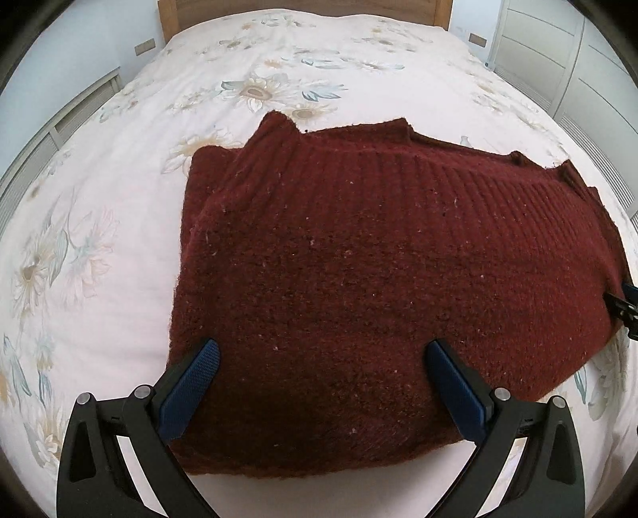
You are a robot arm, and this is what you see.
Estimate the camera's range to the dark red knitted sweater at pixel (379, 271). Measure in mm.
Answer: 115 mm
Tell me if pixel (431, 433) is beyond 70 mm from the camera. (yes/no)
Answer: yes
